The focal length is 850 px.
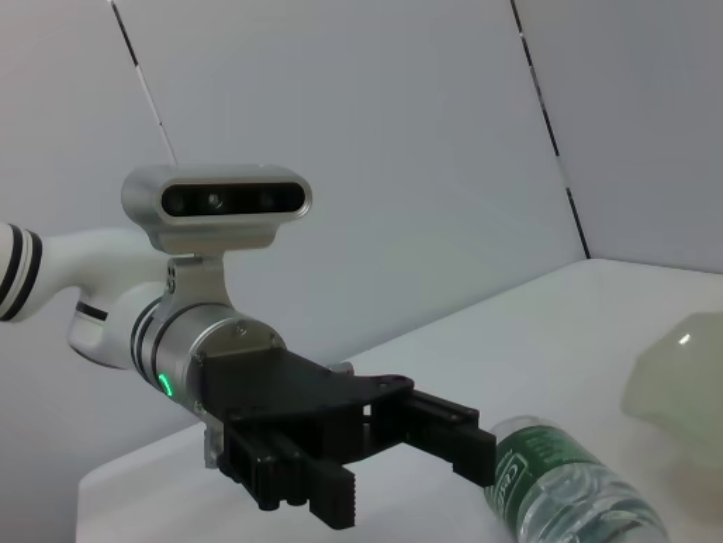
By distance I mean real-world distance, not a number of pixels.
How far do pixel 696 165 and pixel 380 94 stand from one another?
0.327m

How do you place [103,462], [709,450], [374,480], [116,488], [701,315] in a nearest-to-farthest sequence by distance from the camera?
[709,450]
[701,315]
[374,480]
[116,488]
[103,462]

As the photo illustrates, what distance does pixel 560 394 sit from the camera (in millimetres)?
645

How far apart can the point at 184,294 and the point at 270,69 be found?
485 mm

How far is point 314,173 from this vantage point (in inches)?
35.33

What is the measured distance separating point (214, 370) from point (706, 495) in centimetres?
27.0

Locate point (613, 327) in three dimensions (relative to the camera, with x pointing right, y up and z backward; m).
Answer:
(0.220, -0.048, -0.749)

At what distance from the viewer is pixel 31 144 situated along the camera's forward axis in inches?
32.16

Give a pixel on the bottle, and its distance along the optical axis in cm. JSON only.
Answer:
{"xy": [573, 504], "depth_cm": 39.3}

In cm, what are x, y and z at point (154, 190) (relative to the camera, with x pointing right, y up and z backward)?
(-9.2, 3.6, -37.6)

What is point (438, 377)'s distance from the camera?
2.512 feet

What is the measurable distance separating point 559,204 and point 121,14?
51.5 centimetres

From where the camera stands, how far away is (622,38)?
787 mm

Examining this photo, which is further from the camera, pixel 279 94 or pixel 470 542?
pixel 279 94

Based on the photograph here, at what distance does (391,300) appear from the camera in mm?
940

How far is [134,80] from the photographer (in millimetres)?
835

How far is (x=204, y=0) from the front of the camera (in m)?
0.843

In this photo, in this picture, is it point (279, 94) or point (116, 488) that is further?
point (279, 94)
